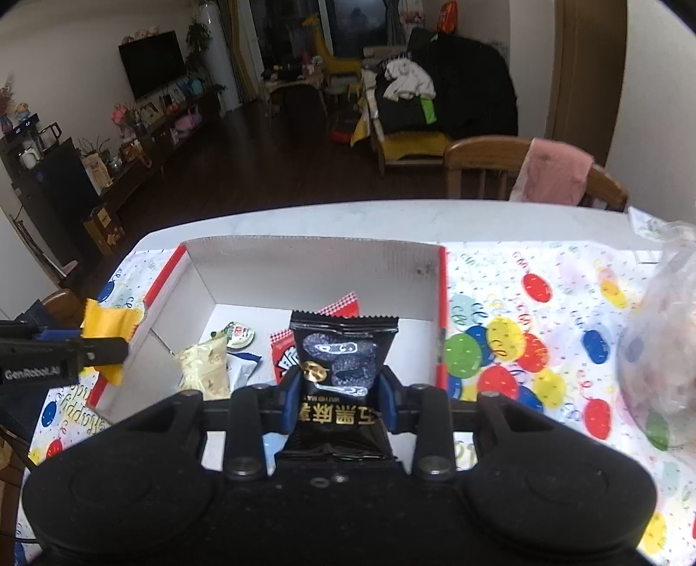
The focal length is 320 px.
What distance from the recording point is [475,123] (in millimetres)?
1496

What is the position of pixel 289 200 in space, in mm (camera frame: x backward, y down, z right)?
(-1894, -584, -319)

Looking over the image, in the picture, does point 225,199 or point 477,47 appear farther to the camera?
point 225,199

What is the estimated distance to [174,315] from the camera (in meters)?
0.323

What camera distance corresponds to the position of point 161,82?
2656mm

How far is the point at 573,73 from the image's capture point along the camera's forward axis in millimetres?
1221

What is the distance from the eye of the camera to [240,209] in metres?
1.927

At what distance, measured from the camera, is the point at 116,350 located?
0.558 ft

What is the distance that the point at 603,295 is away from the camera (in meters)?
0.325

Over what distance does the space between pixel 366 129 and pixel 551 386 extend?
1866mm

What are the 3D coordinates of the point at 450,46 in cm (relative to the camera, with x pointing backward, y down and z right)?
(-130.0, -136.7, 59.4)

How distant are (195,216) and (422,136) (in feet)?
4.997

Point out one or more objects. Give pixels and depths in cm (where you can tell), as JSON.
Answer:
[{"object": "bulky clear plastic bag", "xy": [661, 348]}, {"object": "cream packet", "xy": [207, 368], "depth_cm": 27.6}, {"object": "black snack packet", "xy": [344, 362], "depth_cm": 12.1}, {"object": "small round green-lidded cup", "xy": [238, 334], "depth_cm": 35.3}, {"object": "yellow packet", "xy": [107, 325]}, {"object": "pink cloth", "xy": [553, 174], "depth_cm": 56.8}]

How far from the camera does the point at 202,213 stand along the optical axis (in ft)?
6.493

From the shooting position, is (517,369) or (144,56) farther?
(144,56)

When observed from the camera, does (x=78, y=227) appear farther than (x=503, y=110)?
Yes

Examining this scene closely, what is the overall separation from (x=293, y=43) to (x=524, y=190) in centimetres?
441.6

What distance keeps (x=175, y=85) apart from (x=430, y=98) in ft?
10.727
